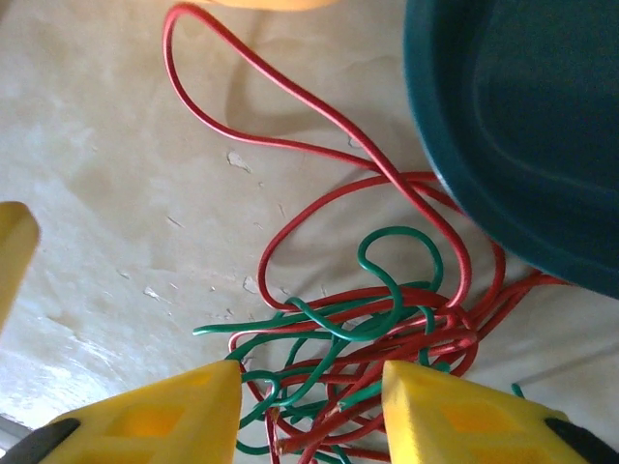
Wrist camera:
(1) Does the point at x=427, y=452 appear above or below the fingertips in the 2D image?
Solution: The point at x=427, y=452 appears below the fingertips in the 2D image.
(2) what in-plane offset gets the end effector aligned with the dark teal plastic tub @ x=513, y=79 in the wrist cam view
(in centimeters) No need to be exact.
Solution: Translate 6 cm right and 7 cm up.
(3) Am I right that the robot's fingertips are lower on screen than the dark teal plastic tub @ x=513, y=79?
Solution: Yes.
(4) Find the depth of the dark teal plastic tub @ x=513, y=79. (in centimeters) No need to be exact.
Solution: It's about 12 cm away.
